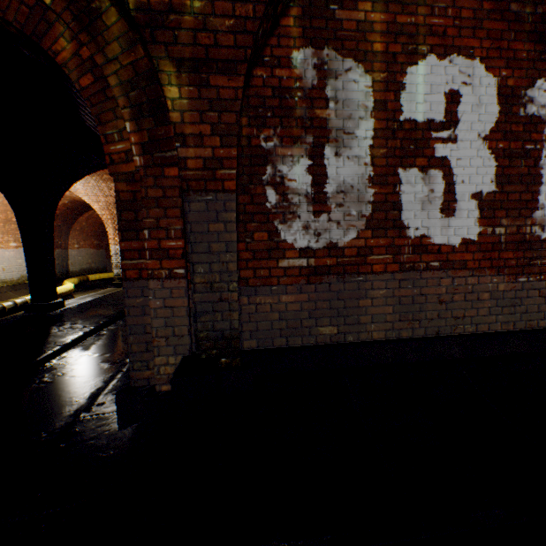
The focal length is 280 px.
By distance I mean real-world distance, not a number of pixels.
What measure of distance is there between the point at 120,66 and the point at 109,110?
1.24 feet

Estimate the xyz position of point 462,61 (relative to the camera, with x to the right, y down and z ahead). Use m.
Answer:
(1.97, -2.19, 2.96)

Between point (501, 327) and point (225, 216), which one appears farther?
point (501, 327)

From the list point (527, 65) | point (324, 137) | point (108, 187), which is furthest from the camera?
point (108, 187)

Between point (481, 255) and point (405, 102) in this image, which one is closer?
point (405, 102)

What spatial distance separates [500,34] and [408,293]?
2.87m

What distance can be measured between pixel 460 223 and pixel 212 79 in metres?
2.87

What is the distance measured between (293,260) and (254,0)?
6.94 feet

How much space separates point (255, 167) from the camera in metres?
2.79

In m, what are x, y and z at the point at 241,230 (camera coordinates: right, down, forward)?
(-0.31, -0.42, 2.83)

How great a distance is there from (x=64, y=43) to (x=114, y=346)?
5.15m

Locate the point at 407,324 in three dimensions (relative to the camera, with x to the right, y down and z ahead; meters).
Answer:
(1.49, 0.57, 3.12)

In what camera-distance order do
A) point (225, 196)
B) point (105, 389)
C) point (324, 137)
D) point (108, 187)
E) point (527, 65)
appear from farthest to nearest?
point (108, 187), point (105, 389), point (527, 65), point (324, 137), point (225, 196)

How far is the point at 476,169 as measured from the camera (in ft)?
10.1

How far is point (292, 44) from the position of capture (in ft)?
9.01

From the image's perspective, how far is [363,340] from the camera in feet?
10.1

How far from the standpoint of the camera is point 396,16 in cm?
284

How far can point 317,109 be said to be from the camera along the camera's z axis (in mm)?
2821

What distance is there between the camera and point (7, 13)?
8.13ft

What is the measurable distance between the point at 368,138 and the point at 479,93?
131 cm

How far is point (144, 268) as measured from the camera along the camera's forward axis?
9.18 ft

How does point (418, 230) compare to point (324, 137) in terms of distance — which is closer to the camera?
point (324, 137)

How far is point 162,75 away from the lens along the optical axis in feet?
7.65
